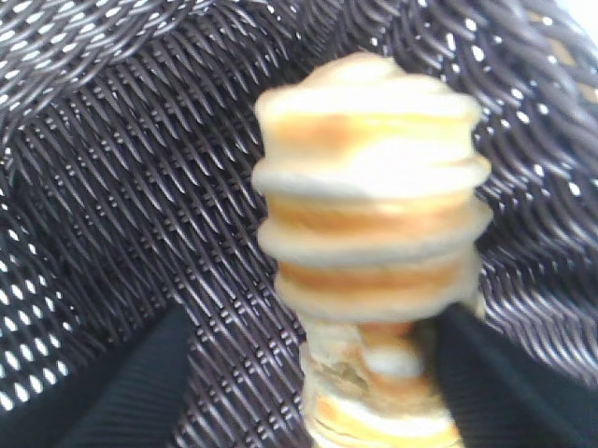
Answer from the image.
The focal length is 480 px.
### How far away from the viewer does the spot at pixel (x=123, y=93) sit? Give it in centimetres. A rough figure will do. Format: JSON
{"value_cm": 22}

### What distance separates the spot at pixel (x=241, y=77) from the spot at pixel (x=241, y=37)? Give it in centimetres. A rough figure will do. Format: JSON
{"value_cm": 2}

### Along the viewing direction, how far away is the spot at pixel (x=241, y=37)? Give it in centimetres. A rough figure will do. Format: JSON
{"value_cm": 22}

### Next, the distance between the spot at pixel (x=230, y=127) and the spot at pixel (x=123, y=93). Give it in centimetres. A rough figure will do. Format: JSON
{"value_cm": 5}

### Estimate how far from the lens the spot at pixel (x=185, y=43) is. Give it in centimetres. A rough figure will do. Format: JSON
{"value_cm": 22}

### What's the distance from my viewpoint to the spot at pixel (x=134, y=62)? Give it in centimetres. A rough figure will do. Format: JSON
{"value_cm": 22}

